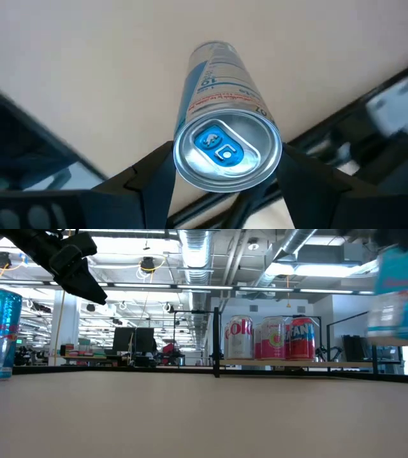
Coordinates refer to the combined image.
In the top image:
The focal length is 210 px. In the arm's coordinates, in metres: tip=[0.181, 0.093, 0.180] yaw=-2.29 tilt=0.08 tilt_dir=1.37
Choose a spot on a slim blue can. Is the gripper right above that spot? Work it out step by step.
Slim blue can: at (224, 121)
Where the gripper would land: (227, 150)
Gap right in the image: about -0.002 m
Gap up in the image: about 0.022 m
Image right, in the arm's axes = (cos(yaw), sin(yaw)) = (cos(-2.29), sin(-2.29)) = (-0.659, -0.752)
Image up, in the arm's axes = (-sin(yaw), cos(yaw)) = (0.752, -0.659)
Move = gap right * image right + gap up * image up = -0.002 * (-0.659, -0.752) + 0.022 * (0.752, -0.659) = (0.018, -0.013) m
New position = tip + move = (0.181, 0.093) + (0.018, -0.013) = (0.199, 0.080) m
Distance to move = sqrt(0.018^2 + (-0.013)^2) = 0.022 m
Lined up (within 0.02 m)? 0.022 >= 0.02, so no
